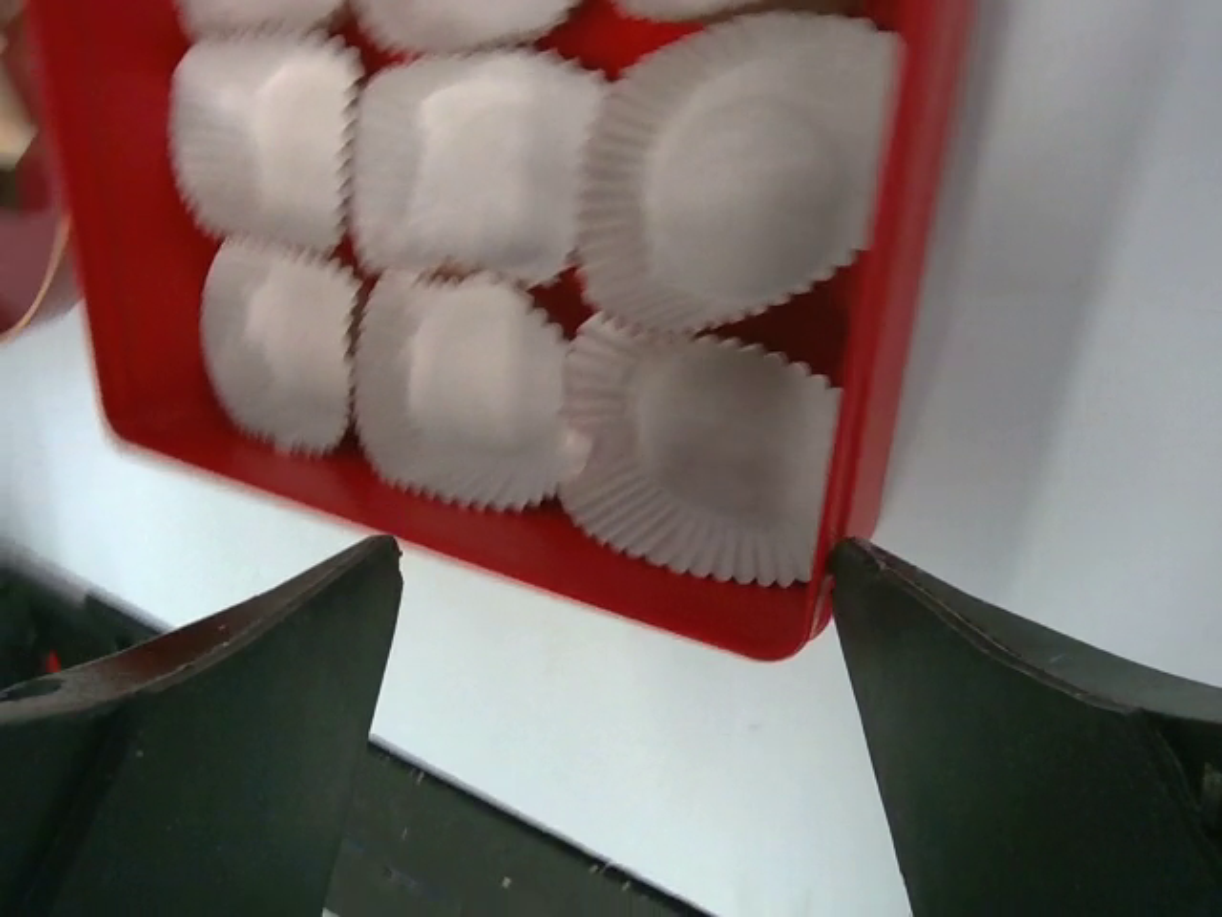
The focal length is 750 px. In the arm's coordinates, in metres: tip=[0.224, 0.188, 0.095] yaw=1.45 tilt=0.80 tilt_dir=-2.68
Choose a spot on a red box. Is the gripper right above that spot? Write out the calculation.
Red box: pixel (111, 56)
Where the gripper would land: (717, 485)
Offset right in the picture ≈ -0.206 m
Offset up in the picture ≈ 0.127 m
Picture right, in the arm's axes = (cos(yaw), sin(yaw)) = (cos(1.45), sin(1.45)) = (0.121, 0.993)
Picture up, in the arm's axes = (-sin(yaw), cos(yaw)) = (-0.993, 0.121)
Move = offset right · picture right + offset up · picture up = -0.206 · (0.121, 0.993) + 0.127 · (-0.993, 0.121) = (-0.151, -0.189) m
Goal = tip + move = (0.224, 0.188) + (-0.151, -0.189) = (0.073, -0.001) m
Length of the move = √((-0.151)² + (-0.189)²) = 0.242 m
Lined up (within 0.02 m)? 0.242 ≥ 0.02, so no
